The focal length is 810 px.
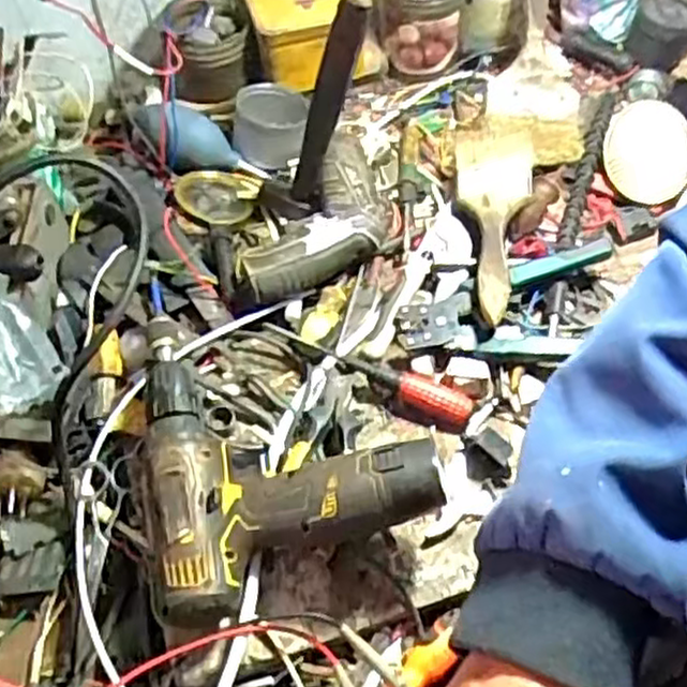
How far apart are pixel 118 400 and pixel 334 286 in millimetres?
192

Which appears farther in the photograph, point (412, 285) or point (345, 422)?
point (412, 285)

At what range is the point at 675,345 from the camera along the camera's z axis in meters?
0.350

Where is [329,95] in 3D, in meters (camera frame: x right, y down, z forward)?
(-0.010, -0.183, 0.609)

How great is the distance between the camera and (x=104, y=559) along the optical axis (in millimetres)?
560

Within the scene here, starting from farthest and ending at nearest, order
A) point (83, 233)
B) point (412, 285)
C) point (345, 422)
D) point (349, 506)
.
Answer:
point (83, 233) > point (412, 285) > point (345, 422) > point (349, 506)

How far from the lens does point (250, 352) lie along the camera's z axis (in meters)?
0.651

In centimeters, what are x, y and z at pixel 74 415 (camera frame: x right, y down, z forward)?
(-20.4, 5.5, 62.0)

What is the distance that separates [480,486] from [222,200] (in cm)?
36.6

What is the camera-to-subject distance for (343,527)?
500 mm

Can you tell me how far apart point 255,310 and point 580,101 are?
0.384 m

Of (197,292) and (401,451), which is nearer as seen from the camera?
(401,451)

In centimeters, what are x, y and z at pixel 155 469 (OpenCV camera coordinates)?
(-12.2, 8.2, 52.9)

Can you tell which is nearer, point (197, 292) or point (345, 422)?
point (345, 422)

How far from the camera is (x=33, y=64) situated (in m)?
0.720

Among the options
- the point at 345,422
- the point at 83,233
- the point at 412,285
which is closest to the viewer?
the point at 345,422

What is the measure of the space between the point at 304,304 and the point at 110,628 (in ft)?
0.936

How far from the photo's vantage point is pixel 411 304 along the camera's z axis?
654 millimetres

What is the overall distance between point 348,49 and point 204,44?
0.278 m

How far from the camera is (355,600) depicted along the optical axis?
0.533 meters

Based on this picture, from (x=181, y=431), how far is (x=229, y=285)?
0.581 ft

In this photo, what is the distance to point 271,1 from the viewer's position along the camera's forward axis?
809 millimetres

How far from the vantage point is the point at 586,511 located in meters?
0.311
